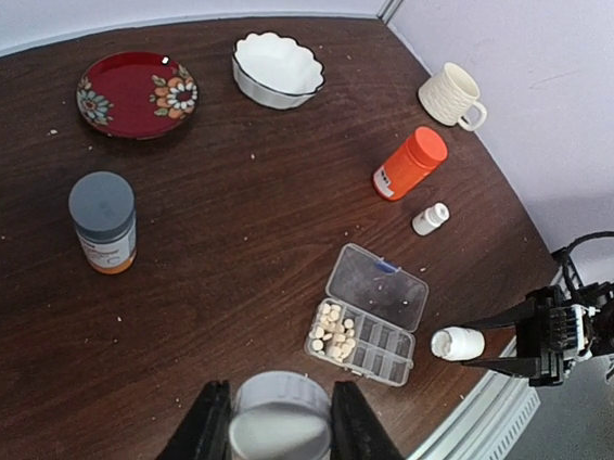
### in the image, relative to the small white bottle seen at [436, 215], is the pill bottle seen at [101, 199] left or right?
left

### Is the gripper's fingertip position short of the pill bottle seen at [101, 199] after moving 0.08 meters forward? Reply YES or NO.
YES

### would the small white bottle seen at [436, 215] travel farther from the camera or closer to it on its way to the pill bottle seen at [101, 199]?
closer

